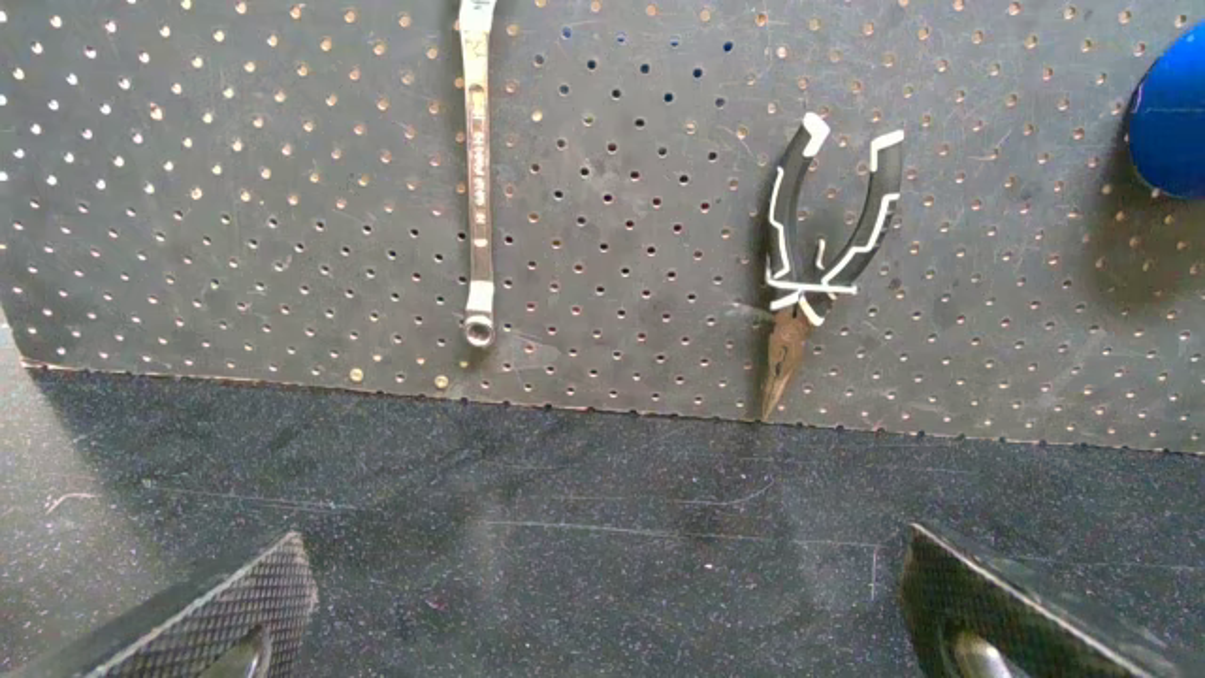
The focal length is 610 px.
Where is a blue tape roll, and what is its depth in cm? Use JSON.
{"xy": [1170, 96], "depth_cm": 28.6}
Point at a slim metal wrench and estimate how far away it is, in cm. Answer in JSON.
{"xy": [479, 129], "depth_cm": 29.7}
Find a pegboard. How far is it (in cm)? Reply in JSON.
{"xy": [236, 223], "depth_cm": 33.4}
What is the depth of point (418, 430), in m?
0.35
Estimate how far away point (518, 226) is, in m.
0.33
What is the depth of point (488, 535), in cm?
28.9
